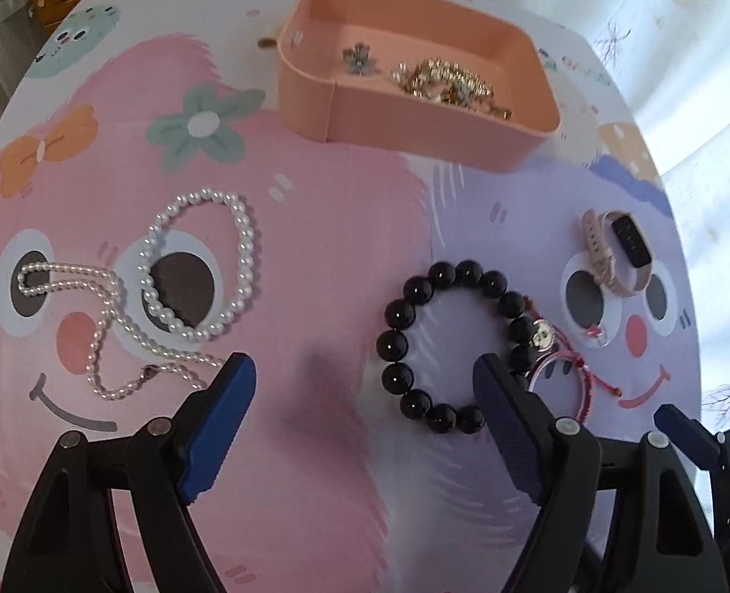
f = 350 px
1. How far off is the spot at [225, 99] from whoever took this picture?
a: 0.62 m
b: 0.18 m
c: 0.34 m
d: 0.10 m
b
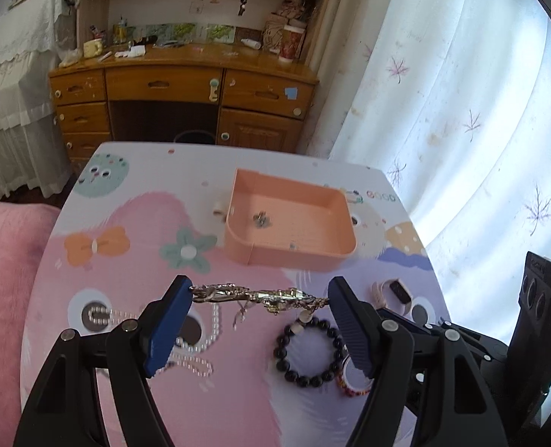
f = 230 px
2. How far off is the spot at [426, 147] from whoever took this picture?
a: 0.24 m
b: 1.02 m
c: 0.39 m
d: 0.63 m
c
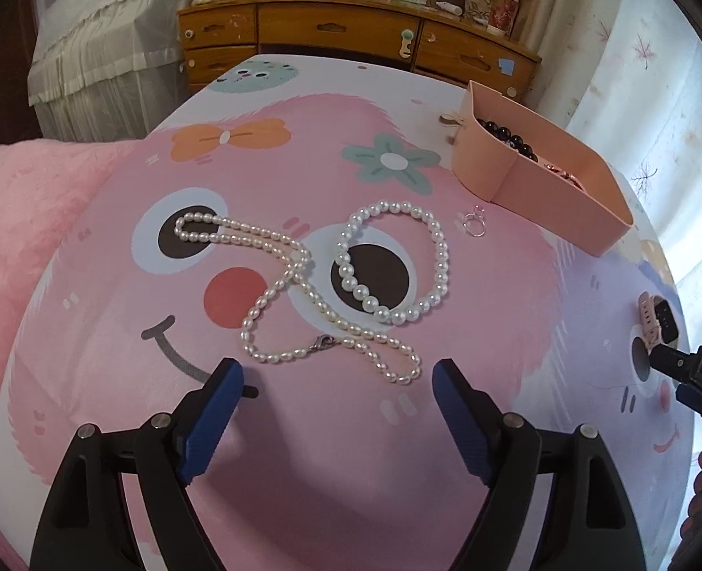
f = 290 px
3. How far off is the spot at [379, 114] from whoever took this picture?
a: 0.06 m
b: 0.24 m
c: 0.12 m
b
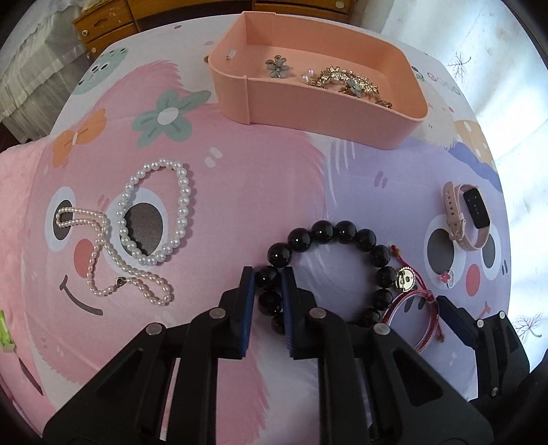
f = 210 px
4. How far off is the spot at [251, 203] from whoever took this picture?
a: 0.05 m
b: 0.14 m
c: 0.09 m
b
